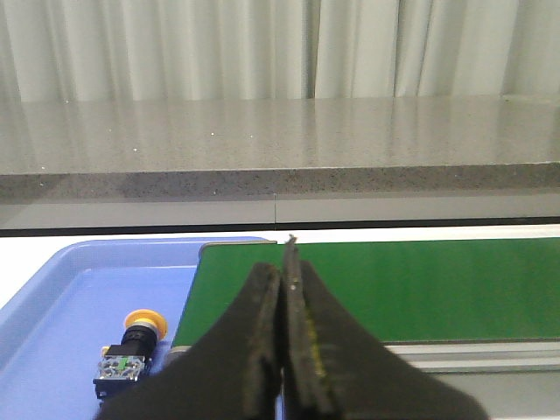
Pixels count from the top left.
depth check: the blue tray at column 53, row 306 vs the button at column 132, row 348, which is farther That would be the blue tray.
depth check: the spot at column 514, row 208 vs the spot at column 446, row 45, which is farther That would be the spot at column 446, row 45.
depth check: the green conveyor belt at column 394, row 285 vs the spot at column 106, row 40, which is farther That would be the spot at column 106, row 40.
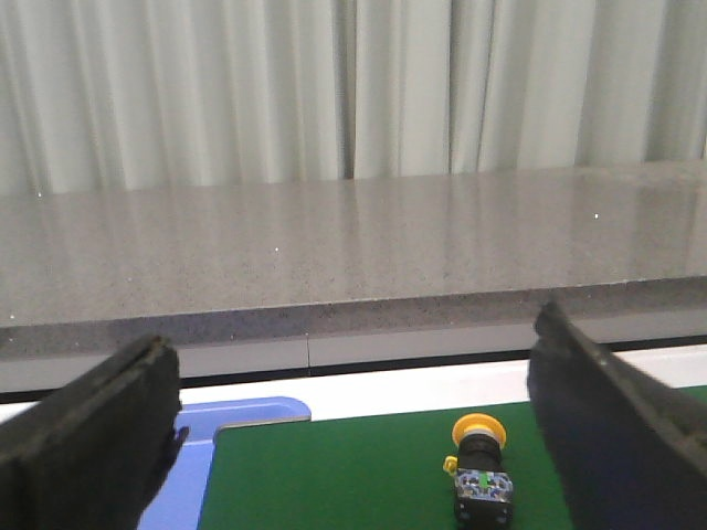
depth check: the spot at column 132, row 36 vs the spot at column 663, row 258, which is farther That would be the spot at column 132, row 36.
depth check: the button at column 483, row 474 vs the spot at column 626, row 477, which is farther That would be the button at column 483, row 474.
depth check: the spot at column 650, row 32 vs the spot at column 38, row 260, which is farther That would be the spot at column 650, row 32.
